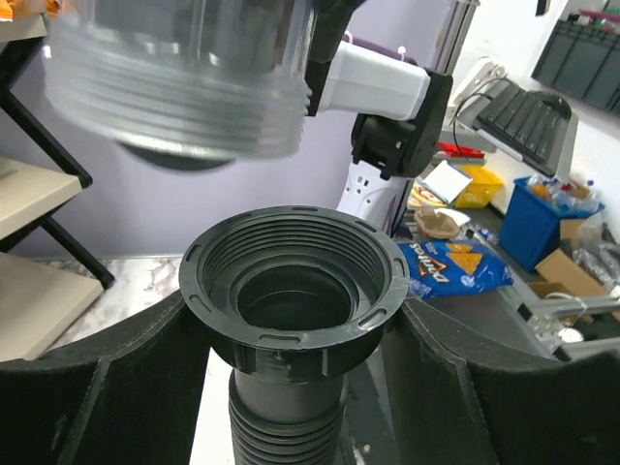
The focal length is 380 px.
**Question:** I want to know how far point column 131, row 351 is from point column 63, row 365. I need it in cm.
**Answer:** 1.5 centimetres.

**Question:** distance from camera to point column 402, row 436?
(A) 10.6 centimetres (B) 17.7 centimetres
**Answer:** (A) 10.6 centimetres

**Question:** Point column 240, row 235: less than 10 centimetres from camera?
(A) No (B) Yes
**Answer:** (A) No

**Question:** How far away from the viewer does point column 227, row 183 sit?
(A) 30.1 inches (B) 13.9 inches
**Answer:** (A) 30.1 inches

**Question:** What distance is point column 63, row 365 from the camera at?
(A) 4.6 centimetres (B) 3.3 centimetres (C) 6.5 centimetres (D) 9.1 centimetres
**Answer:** (C) 6.5 centimetres

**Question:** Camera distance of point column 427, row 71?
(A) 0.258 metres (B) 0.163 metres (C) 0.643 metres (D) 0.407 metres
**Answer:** (D) 0.407 metres

